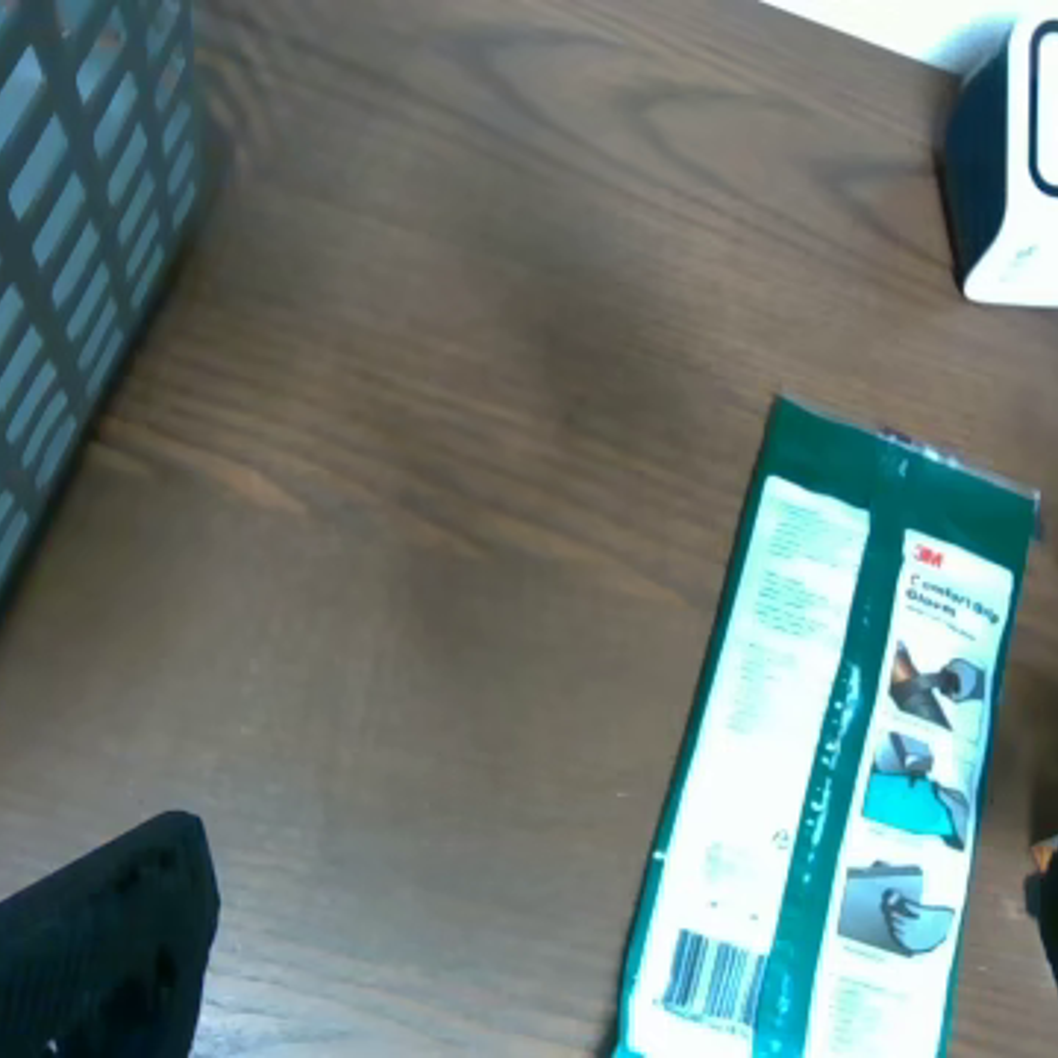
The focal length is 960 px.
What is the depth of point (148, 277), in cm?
36.3
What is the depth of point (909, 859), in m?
0.40
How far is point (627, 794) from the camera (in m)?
0.39
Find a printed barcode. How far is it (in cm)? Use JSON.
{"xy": [712, 988], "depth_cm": 36.2}
